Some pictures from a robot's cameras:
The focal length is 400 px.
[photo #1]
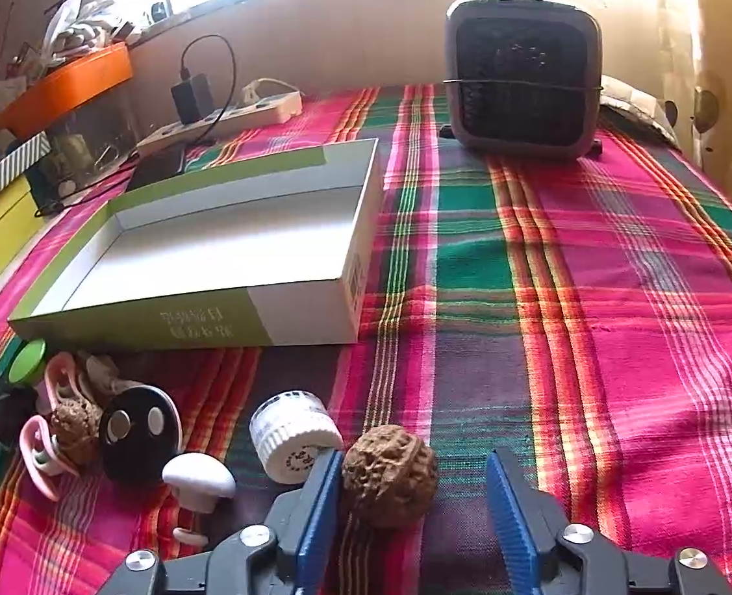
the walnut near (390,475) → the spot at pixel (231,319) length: 9.9cm
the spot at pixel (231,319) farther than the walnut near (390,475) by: 6.6cm
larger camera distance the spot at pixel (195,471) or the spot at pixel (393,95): the spot at pixel (393,95)
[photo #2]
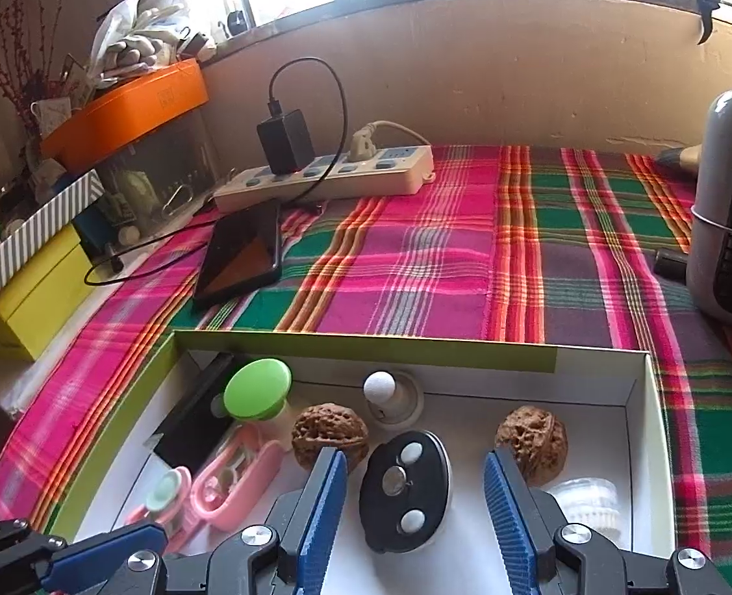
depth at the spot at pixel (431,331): 21.3cm
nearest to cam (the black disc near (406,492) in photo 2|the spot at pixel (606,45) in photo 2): the black disc near (406,492) in photo 2
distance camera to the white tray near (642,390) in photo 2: 12.1cm
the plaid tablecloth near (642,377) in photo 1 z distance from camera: 13.0cm
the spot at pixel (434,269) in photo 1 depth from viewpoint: 19.5cm
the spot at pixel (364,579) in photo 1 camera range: 9.7cm
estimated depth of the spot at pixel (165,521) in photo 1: 11.7cm
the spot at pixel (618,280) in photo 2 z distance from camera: 20.8cm
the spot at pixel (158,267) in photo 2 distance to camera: 39.2cm
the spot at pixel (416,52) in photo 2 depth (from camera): 42.9cm
